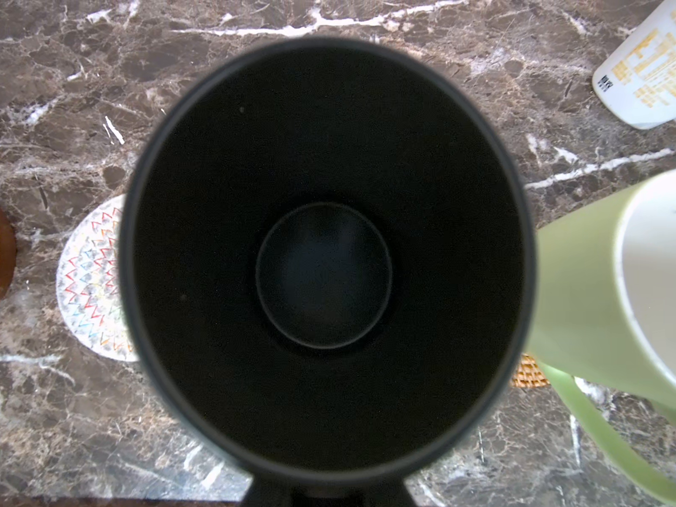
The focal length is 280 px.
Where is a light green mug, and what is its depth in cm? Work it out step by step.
Location: (581, 298)
Endpoints: (629, 187), (629, 478)
Apparent size = 478 - 187 = 291 px
True size ≈ 11.7 cm
Distance = focal length * true size / apparent size = 280 * 11.7 / 291 = 11.3 cm
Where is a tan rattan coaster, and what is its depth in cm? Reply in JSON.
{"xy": [530, 372], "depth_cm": 19.2}
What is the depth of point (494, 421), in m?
0.190
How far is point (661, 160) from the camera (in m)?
0.233
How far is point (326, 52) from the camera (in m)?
0.061
